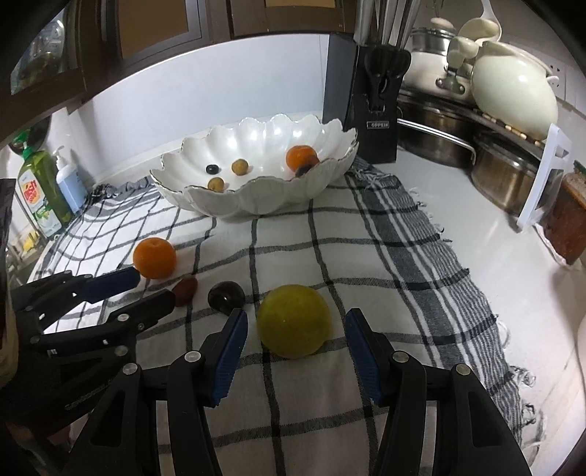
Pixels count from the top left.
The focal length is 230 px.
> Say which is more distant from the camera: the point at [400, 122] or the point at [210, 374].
point at [400, 122]
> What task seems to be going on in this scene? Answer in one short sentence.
A gripper seems to be picking up fruit and moving it to or from a bowl.
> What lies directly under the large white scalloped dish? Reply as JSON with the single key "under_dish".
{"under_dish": "striped cloth"}
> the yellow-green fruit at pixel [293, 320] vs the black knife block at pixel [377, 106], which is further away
black knife block
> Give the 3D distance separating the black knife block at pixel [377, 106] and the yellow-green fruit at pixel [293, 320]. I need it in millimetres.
332
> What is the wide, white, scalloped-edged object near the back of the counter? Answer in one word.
Bowl
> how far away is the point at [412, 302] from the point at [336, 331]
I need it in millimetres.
68
